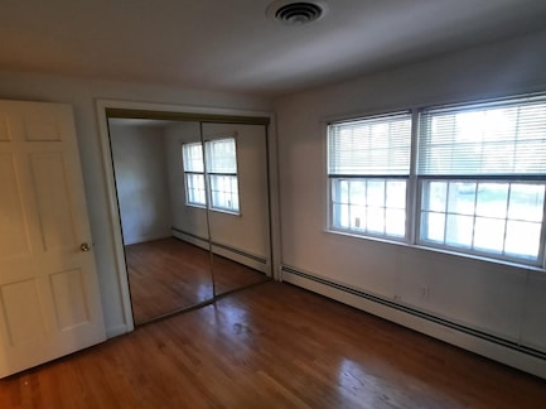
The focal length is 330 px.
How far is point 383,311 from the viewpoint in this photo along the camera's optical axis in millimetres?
3122

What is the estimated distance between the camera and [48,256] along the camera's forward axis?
2585mm

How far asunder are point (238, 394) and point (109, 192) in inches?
78.6

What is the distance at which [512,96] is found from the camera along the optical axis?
7.29 feet

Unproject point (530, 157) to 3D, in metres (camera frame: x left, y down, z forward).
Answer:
(-1.71, -0.30, 2.19)

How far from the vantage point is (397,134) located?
2.90 m

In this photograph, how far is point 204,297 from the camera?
3.81 m

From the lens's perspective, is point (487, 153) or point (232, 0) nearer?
point (232, 0)

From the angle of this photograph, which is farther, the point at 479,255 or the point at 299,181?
the point at 299,181

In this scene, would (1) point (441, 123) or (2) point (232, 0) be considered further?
(1) point (441, 123)

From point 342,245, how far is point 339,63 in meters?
1.76

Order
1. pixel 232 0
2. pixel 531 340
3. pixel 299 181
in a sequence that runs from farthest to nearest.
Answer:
1. pixel 299 181
2. pixel 531 340
3. pixel 232 0

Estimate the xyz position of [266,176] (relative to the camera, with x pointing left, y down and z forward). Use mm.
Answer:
(80, -341, 4174)

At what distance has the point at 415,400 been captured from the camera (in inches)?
81.7

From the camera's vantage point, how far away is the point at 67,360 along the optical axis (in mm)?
2663

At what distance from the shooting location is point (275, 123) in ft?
13.2

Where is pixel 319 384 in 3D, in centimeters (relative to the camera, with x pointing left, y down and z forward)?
(-33, 129, 226)

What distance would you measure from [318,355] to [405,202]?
151 centimetres

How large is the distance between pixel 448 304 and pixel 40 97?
366cm

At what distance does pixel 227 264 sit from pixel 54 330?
248 cm

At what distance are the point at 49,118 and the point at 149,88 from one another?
0.87m

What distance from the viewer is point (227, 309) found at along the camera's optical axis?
11.5 feet

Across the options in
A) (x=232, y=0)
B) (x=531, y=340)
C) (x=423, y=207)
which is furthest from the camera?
(x=423, y=207)
